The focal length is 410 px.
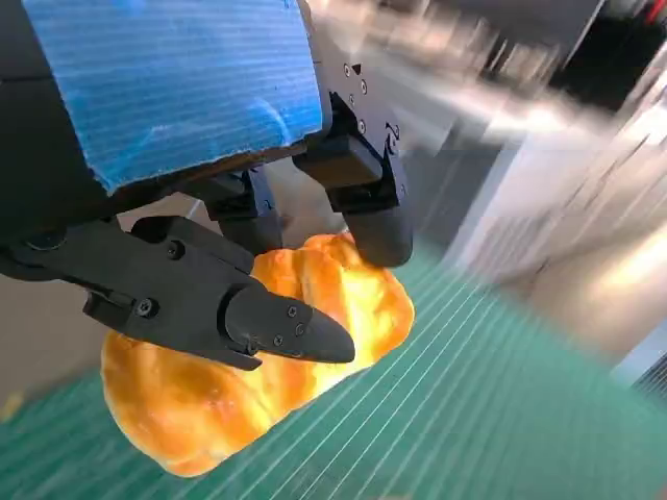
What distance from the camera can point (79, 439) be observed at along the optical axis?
17.1 centimetres

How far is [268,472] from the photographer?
184 mm

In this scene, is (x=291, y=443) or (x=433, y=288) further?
(x=433, y=288)

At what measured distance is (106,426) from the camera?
0.586ft

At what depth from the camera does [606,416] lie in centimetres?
28.5

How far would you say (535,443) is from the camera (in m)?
0.244

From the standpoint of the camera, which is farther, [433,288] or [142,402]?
[433,288]

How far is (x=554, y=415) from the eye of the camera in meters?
0.269

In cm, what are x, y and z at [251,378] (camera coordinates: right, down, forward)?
(-2.4, 3.8, 12.2)

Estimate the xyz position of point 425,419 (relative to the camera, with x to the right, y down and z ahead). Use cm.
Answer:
(5.4, 9.6, 23.5)

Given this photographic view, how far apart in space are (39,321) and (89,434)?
74mm

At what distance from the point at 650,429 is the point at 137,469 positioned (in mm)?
333

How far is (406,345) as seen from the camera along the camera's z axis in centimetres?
28.1

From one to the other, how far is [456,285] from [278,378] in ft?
0.896

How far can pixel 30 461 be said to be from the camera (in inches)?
6.28

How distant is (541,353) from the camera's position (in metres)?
0.322

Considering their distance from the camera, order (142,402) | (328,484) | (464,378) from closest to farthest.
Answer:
(142,402)
(328,484)
(464,378)

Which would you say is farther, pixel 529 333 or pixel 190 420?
pixel 529 333

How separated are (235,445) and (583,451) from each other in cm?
23.7

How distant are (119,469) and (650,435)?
1.096 ft

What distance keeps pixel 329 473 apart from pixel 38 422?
12.9cm

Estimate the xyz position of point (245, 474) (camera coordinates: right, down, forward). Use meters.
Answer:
(-0.038, 0.098, 0.180)

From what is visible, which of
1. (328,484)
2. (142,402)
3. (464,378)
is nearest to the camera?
(142,402)
